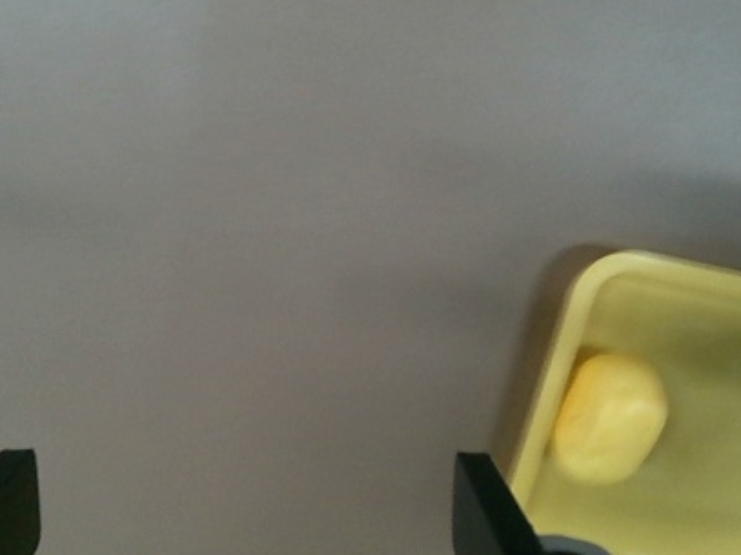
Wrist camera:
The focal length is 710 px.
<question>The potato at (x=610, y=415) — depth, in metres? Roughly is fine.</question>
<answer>Roughly 0.45 m from the viewpoint.</answer>
